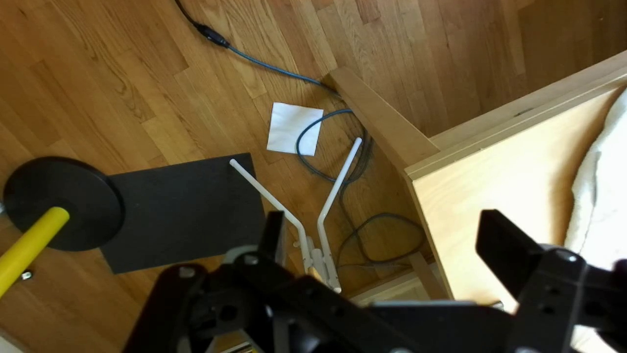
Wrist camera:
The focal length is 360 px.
how much further back is the spot at pixel (143, 20) compared to the spot at pixel (372, 330)
Use cm.

93.0 cm

how much further back is the spot at pixel (222, 229) compared to the spot at pixel (211, 60)
Use cm.

24.4 cm

how much further back is the spot at pixel (150, 182) compared to the spot at pixel (60, 13)
Use cm.

23.0 cm

